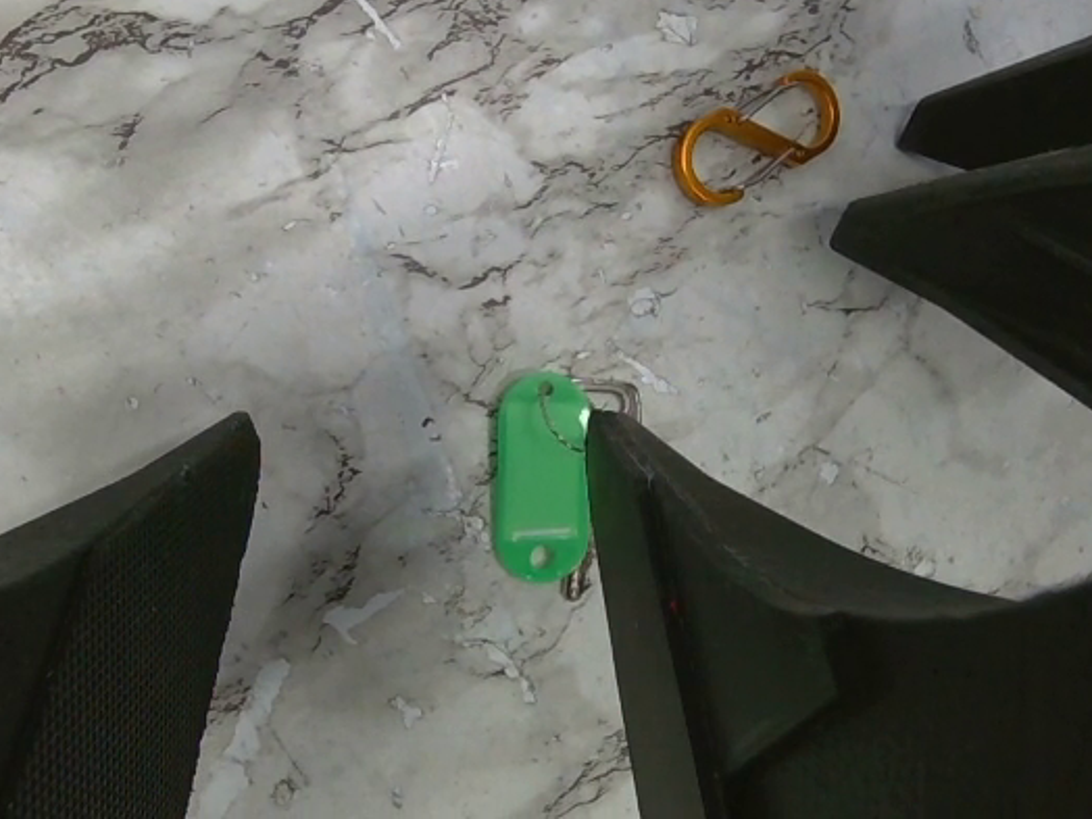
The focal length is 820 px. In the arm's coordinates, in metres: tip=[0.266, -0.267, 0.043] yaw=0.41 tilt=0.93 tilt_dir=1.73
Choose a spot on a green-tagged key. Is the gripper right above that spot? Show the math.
Green-tagged key: at (540, 505)
Going straight down, the gripper lands at: (383, 417)
Error right in the picture ≈ 0.036 m
Error up in the picture ≈ -0.020 m
Picture right, in the arm's axes = (cos(yaw), sin(yaw)) = (cos(0.41), sin(0.41)) = (0.917, 0.399)
Picture up, in the arm's axes = (-sin(yaw), cos(yaw)) = (-0.399, 0.917)
Move = error right · picture right + error up · picture up = 0.036 · (0.917, 0.399) + (-0.020) · (-0.399, 0.917) = (0.041, -0.004) m
New position = tip + move = (0.266, -0.267) + (0.041, -0.004) = (0.307, -0.271) m
Distance to move = √(0.041² + (-0.004)²) = 0.041 m
Lined up (within 0.02 m)? 0.041 ≥ 0.02, so no
